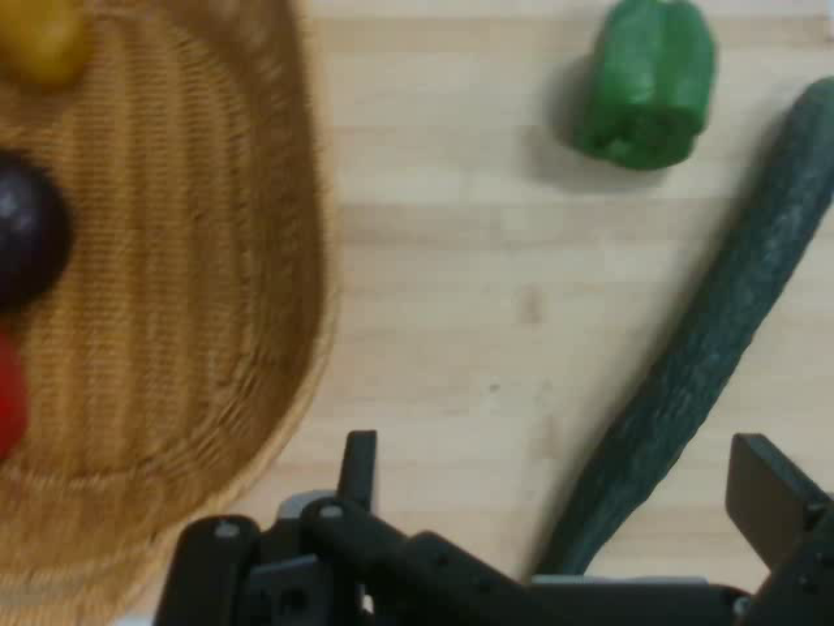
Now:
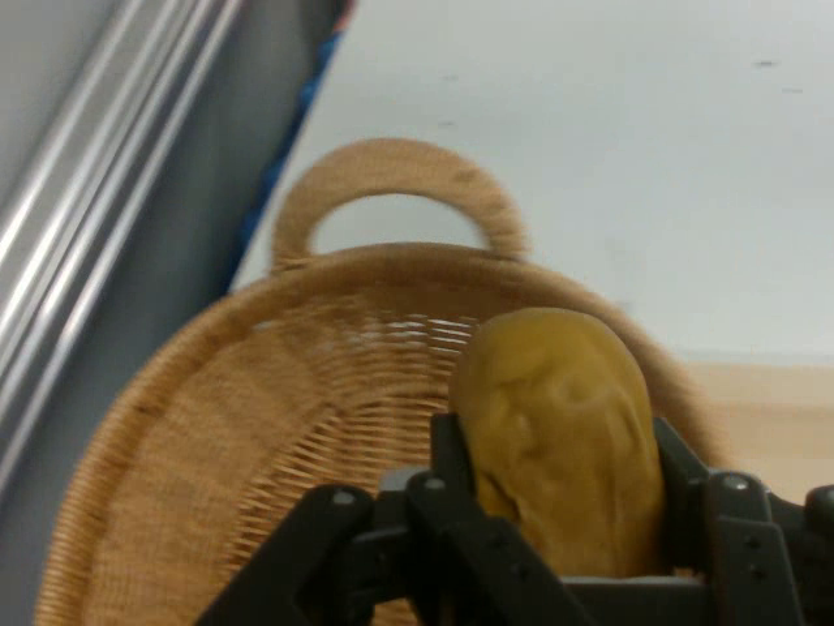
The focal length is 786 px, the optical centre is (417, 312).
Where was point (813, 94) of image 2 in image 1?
out of view
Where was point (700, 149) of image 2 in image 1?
out of view
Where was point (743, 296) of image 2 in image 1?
out of view
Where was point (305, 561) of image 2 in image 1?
on the gripper
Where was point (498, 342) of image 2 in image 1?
out of view
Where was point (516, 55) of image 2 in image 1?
out of view
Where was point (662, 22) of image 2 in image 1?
out of view
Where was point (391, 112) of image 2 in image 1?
out of view
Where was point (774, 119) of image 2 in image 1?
out of view
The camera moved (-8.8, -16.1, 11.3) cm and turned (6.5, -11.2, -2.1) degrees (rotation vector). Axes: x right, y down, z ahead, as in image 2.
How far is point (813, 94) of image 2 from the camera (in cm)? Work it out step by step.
Same point in image 1: out of view, so can't triangulate
Depth by eye ~ 43.8 cm
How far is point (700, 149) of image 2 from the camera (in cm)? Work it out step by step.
Same point in image 1: out of view, so can't triangulate
Depth by eye ~ 42.9 cm
